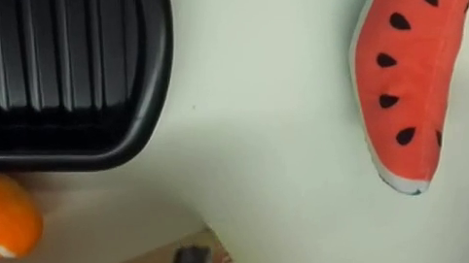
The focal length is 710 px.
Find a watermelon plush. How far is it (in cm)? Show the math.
Location: (408, 34)
Edge pixels: (351, 44), (453, 65)
Size in the image = sqrt((453 - 351)^2 + (65 - 44)^2) = 104 px
Real size ≈ 5.4 cm
Depth = focal length * real size / size in the image = 710 * 5.4 / 104 = 36.9 cm
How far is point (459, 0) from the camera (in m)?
0.353
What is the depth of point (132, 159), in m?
0.422
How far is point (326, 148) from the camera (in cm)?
43.2
